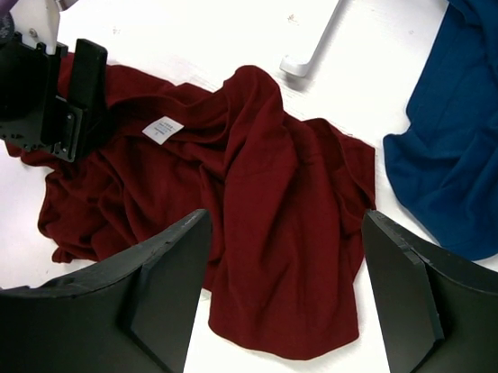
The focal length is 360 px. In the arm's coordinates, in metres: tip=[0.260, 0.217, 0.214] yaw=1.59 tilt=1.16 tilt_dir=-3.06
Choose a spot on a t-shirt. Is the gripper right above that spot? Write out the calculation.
T-shirt: pixel (262, 224)
Going straight down, the gripper lands at: (314, 249)
Gap right in the picture ≈ -0.043 m
Gap up in the picture ≈ 0.020 m
Picture right, in the arm's axes = (cos(yaw), sin(yaw)) = (cos(1.59), sin(1.59)) = (-0.019, 1.000)
Picture up, in the arm's axes = (-sin(yaw), cos(yaw)) = (-1.000, -0.019)
Move = gap right × picture right + gap up × picture up = -0.043 × (-0.019, 1.000) + 0.020 × (-1.000, -0.019) = (-0.019, -0.043) m
Goal = tip + move = (0.260, 0.217) + (-0.019, -0.043) = (0.241, 0.174) m
Distance to move = √((-0.019)² + (-0.043)²) = 0.047 m
Lined up (within 0.02 m)? 0.047 ≥ 0.02, so no
